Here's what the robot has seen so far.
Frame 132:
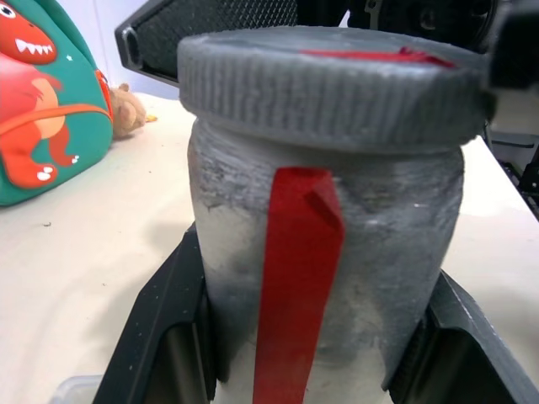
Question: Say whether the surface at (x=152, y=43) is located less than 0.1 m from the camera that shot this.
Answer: yes

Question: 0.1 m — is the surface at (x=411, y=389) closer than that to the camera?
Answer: yes

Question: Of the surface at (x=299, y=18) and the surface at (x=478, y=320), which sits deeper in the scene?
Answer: surface at (x=299, y=18)

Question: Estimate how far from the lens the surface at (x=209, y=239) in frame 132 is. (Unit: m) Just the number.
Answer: 0.058

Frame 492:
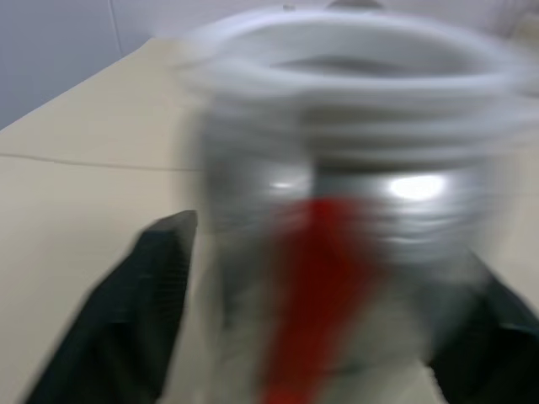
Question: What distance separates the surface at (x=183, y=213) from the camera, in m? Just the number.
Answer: 0.087

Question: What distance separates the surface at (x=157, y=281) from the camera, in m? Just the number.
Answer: 0.066

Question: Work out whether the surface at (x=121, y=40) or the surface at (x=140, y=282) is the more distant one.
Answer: surface at (x=121, y=40)

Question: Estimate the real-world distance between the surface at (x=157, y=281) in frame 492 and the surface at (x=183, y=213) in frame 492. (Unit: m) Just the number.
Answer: 0.025

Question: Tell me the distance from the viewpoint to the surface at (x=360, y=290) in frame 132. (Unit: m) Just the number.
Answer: 0.054

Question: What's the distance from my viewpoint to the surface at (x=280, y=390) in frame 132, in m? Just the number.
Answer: 0.062

